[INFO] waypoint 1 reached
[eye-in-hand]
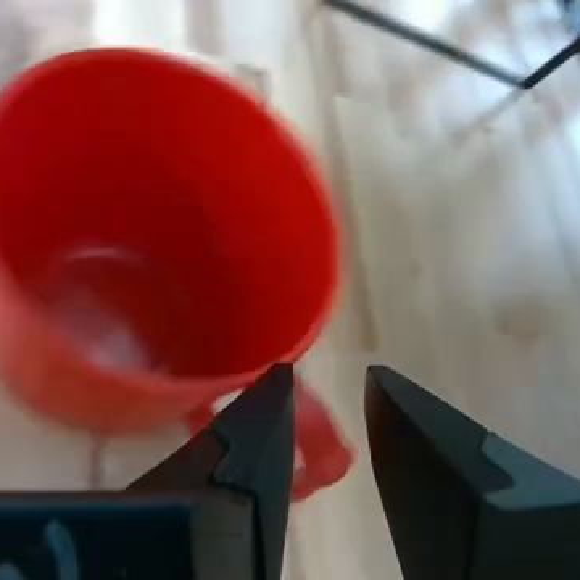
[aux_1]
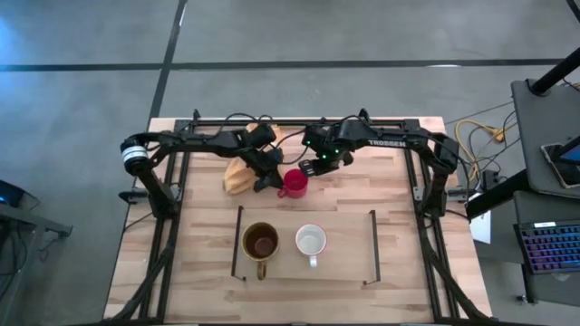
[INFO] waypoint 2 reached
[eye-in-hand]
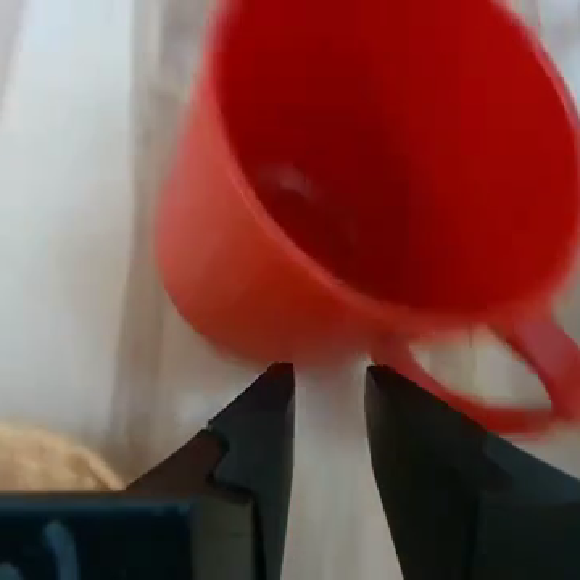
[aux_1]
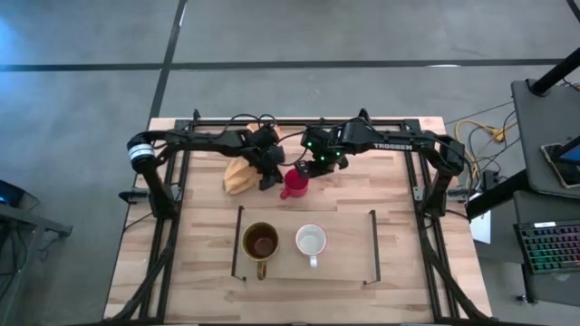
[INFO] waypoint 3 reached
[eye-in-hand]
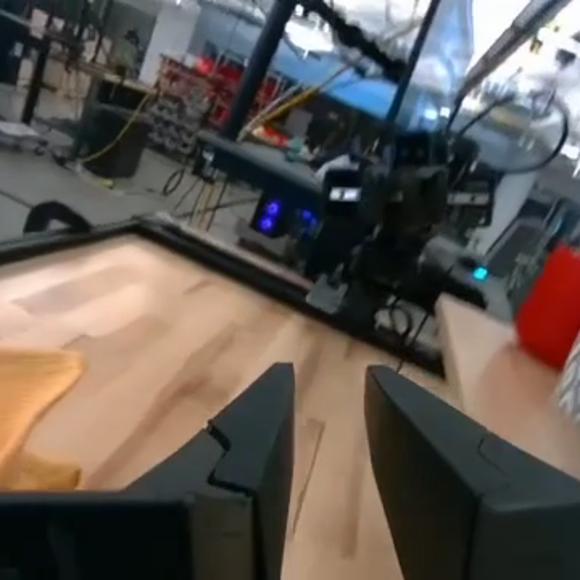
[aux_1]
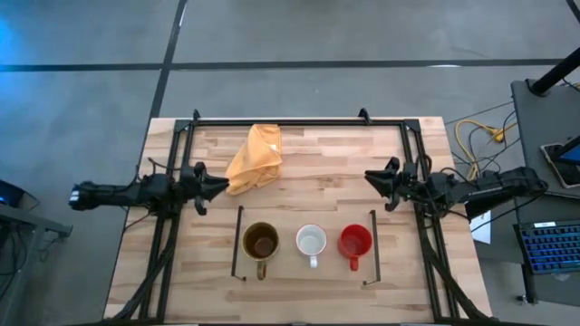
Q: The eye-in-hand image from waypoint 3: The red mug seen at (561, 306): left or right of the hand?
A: The answer is right.
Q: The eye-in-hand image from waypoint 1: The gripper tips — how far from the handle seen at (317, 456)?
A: About 0.025 m straight-line.
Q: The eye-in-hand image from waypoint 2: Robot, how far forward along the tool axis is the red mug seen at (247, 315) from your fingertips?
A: About 0.016 m, forward only.
